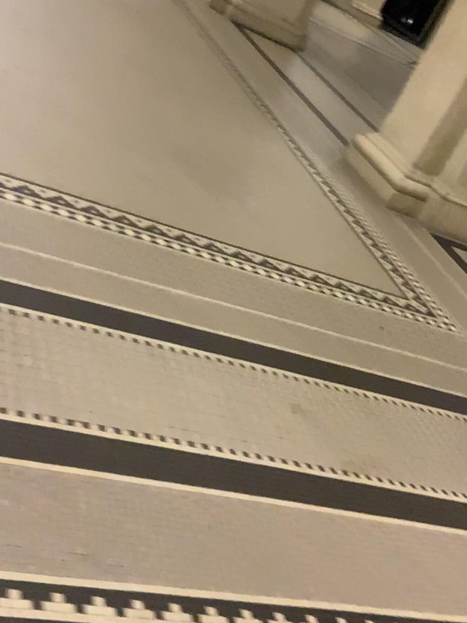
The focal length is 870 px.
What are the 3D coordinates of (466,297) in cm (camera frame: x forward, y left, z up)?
(429, -116, 7)

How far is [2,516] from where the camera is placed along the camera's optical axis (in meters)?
1.74

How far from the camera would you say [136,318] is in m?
2.66

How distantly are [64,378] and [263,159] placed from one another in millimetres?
2757

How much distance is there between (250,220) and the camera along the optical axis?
3857 millimetres

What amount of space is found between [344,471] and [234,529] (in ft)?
1.77

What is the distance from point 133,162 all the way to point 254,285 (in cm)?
90

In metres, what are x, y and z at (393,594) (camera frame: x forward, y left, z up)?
(2.10, -0.38, -0.67)

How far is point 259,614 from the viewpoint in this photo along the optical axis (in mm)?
1861

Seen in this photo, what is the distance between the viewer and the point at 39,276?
2.58m

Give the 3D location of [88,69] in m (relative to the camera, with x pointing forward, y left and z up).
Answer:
(4.62, 0.79, 1.31)

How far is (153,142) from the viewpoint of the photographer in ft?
13.5

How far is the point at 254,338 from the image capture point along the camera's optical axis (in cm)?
290

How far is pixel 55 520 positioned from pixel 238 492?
0.54 meters

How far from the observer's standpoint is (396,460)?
2.67 m

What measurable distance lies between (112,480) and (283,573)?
1.43ft

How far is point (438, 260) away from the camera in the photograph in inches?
181
